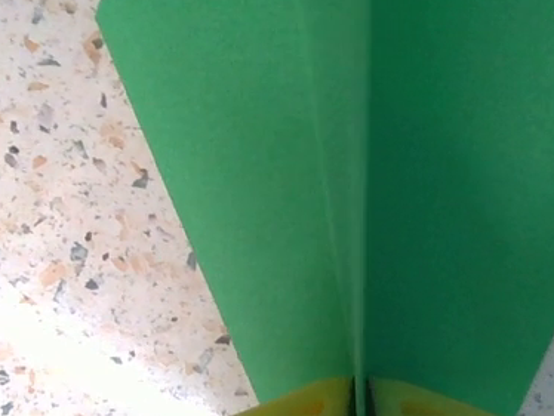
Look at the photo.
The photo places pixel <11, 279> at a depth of 0.113 metres.
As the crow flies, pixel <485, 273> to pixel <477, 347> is 0.013 metres.
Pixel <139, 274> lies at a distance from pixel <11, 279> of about 0.024 metres.
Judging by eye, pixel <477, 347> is 0.100 metres from the camera.
